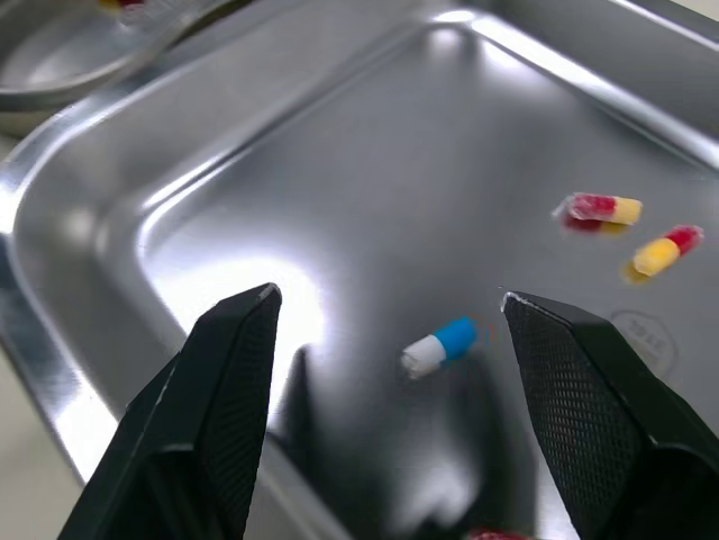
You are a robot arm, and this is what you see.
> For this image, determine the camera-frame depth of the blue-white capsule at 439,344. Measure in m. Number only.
0.117
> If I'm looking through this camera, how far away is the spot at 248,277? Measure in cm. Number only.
13.0
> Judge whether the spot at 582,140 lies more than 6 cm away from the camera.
yes
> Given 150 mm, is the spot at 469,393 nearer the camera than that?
yes
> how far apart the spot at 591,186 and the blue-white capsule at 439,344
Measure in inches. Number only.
3.1
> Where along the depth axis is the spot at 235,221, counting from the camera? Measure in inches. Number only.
5.5
